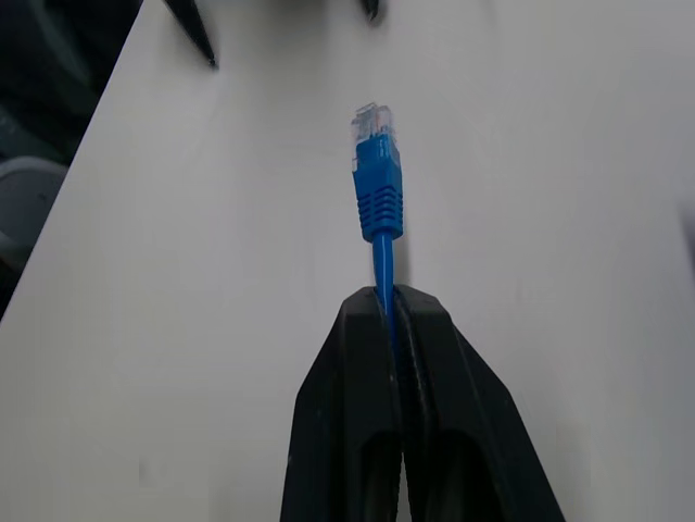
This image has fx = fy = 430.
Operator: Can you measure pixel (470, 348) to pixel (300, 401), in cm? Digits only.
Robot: 3.0
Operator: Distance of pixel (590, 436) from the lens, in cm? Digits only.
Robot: 12.4
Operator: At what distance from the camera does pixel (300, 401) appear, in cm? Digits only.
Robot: 6.7
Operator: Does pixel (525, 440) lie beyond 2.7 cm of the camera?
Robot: yes
